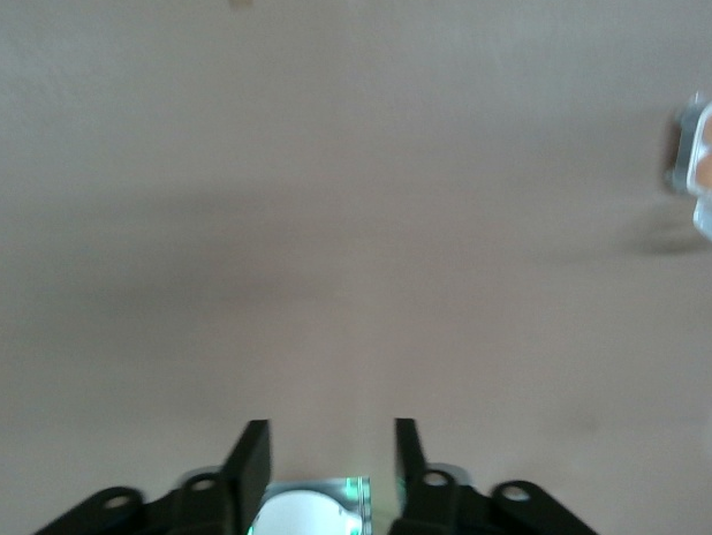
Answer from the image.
1. how far away is the spot at (660, 65) from the camera in this shot
Measure in centimetres. A rough figure will do.
47 cm.
2. I want to know how far the spot at (415, 16) is from the camera. Measure in centimetres. A rough figure will do.
45 cm.
3. Along the viewing direction, how far away is the spot at (516, 233) in centimetres? A rough figure will do.
53 cm.
4. the depth at the spot at (292, 356) in centimetres? A rough figure will do.
59 cm.
